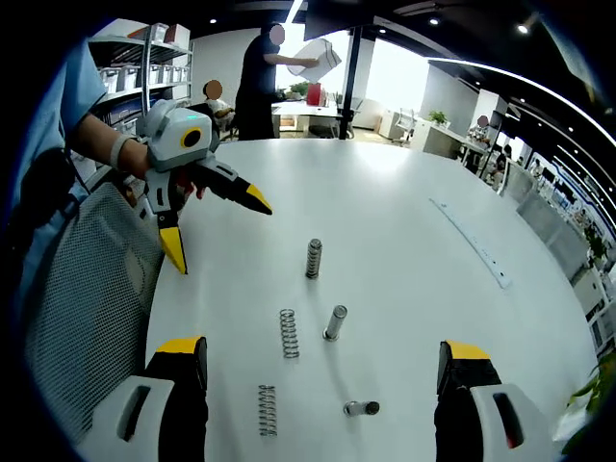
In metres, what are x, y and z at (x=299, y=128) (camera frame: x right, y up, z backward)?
(-0.340, 2.231, -3.428)

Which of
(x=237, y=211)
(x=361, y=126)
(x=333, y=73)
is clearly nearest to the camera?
(x=237, y=211)

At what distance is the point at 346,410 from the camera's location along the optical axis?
14.6 cm

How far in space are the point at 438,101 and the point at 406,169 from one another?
14.802 feet

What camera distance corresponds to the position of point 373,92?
129.17 inches

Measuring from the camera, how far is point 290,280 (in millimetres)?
252

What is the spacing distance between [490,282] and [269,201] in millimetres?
455

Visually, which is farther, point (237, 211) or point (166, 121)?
point (237, 211)

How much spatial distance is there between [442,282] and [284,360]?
0.25 meters

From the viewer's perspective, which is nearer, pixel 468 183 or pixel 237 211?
pixel 237 211

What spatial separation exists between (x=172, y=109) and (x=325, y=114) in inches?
32.97

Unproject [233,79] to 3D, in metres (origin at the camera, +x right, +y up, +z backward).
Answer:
(-1.676, 3.302, -2.784)

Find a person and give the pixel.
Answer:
[260, 67]

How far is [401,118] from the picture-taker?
3246mm

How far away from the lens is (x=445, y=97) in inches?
116.81

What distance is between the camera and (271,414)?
0.435 feet

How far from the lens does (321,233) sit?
1.057 feet

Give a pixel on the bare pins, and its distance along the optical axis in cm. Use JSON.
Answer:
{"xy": [333, 322], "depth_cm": 17.5}

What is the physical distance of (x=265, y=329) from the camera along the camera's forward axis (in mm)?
202
